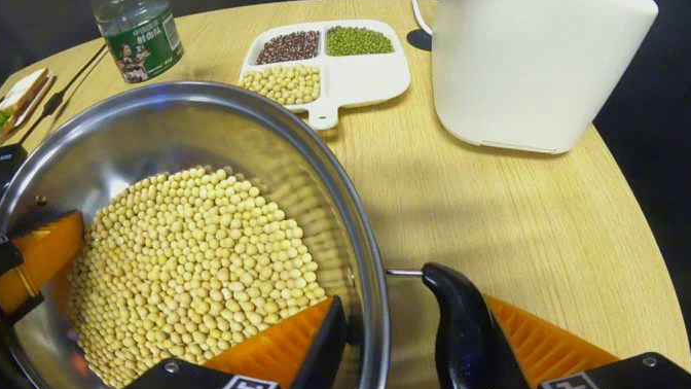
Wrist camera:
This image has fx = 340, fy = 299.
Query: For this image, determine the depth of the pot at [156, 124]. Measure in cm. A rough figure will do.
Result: 18
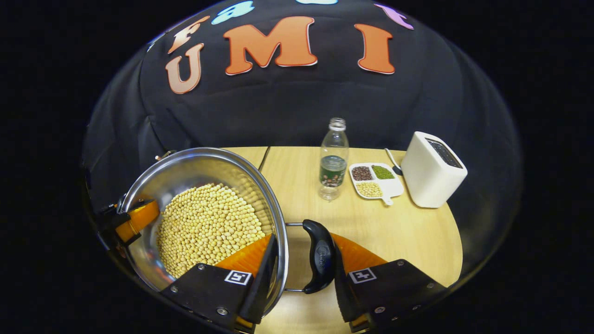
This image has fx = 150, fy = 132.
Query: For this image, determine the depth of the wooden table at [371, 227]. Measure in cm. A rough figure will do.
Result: 28
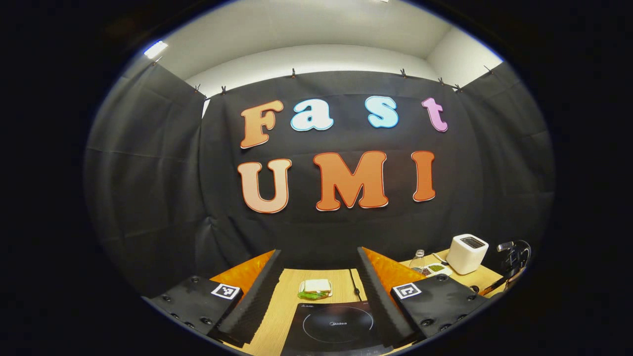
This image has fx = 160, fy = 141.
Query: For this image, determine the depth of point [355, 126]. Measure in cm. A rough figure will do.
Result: 75
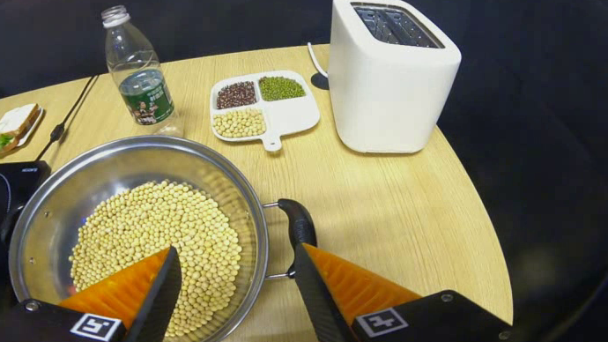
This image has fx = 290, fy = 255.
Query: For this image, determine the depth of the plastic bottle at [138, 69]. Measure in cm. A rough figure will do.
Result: 24
